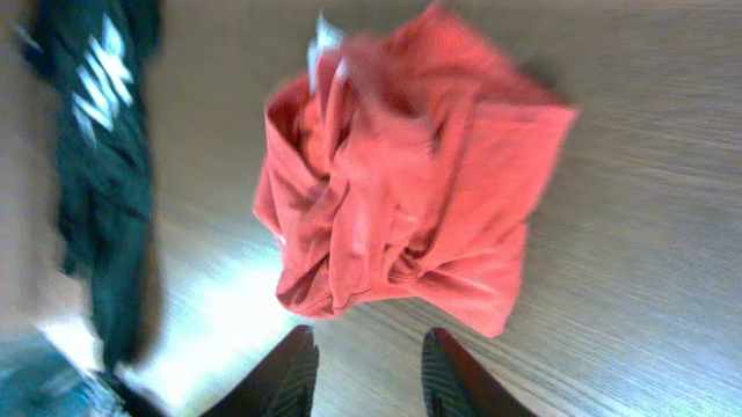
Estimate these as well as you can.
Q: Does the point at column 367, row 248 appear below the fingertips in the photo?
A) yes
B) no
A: B
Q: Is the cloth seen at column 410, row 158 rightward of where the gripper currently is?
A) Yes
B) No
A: A
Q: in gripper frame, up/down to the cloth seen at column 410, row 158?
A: 0.3 in up.
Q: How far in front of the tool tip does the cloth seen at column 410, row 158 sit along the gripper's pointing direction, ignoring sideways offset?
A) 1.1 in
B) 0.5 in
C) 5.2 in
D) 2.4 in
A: C
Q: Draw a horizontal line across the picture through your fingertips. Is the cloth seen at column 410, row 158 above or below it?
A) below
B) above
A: B
